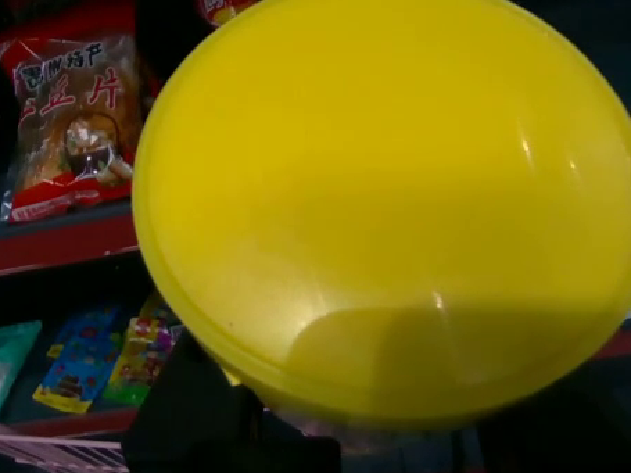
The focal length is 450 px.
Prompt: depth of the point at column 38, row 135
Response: Close to 19.8 in.

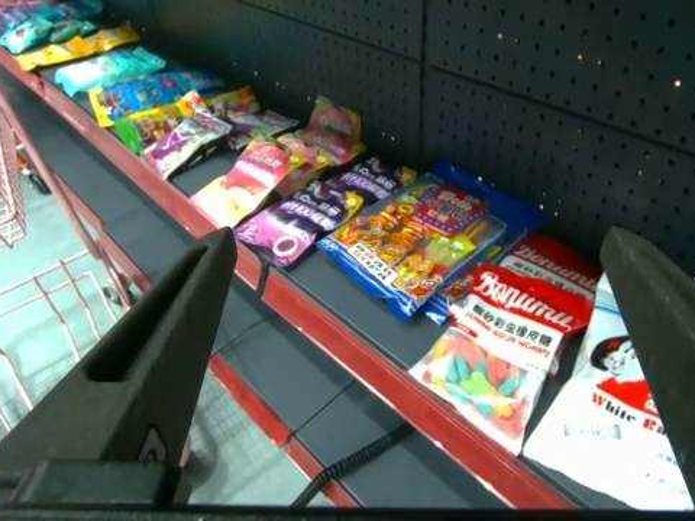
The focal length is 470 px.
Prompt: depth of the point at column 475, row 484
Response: Close to 30.9 in.

